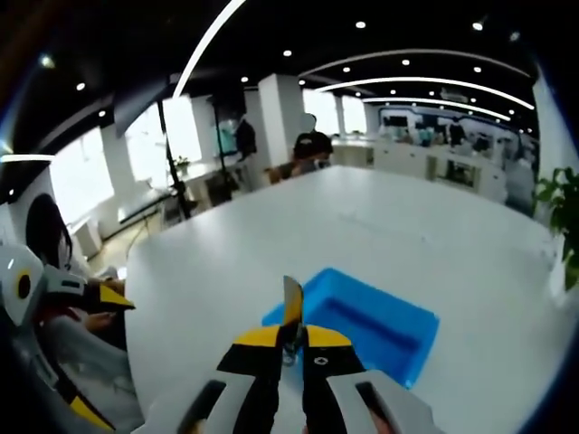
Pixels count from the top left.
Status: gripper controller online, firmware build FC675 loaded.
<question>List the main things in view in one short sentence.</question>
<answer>There is a gripper with black and yellow fingers, a blue tray on a white table, a green plant, and a few people in an office.</answer>
<question>Need depth of the point at (278, 168) from the camera. (Unit: meters) Return JSON.</question>
<answer>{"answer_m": 2.27}</answer>
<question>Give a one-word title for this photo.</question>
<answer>Workspace</answer>
<question>Distance of the point at (377, 155) from the lens? (Unit: meters) Return JSON.</question>
<answer>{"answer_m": 2.29}</answer>
<question>what depth is the spot near (379, 347) at
(Unit: meters) Return JSON.</question>
<answer>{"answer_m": 0.18}</answer>
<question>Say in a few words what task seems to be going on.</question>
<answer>Gripping something over a table</answer>
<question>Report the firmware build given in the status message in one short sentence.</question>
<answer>The firmware build is FC675.</answer>
